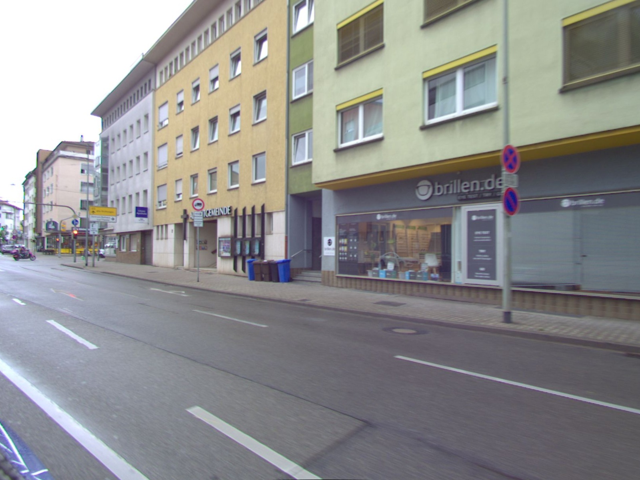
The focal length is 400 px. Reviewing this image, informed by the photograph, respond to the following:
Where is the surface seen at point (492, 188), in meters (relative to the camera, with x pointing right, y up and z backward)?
(4.62, 1.34, -10.65)

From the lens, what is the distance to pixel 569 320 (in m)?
8.51

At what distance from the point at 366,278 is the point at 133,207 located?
26439 mm

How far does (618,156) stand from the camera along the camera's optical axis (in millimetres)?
8616

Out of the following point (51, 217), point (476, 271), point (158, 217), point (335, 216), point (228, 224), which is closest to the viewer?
point (476, 271)

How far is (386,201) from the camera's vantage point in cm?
1344

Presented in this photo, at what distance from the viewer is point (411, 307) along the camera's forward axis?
34.8 feet

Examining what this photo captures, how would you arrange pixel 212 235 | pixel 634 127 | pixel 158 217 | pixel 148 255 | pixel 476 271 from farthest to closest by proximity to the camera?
1. pixel 148 255
2. pixel 158 217
3. pixel 212 235
4. pixel 476 271
5. pixel 634 127

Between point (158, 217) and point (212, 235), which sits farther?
point (158, 217)

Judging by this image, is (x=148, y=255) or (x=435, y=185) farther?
(x=148, y=255)

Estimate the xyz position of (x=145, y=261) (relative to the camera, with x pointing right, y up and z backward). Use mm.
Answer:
(-14257, -1694, -32763)

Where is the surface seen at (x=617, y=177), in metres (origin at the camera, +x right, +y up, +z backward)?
(6.47, 1.33, -8.62)

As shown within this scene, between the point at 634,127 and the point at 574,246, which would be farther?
the point at 574,246

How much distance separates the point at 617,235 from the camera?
862cm

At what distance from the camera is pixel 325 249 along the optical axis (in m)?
15.8

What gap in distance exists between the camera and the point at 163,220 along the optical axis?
28933 millimetres

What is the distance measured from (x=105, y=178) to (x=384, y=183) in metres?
35.6

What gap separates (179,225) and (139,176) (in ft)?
26.7

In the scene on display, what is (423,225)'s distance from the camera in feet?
65.3

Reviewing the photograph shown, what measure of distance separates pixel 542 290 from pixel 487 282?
1.39m

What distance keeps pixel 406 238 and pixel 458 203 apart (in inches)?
298

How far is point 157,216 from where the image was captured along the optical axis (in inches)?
1172

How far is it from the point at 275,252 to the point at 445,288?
8.80 meters
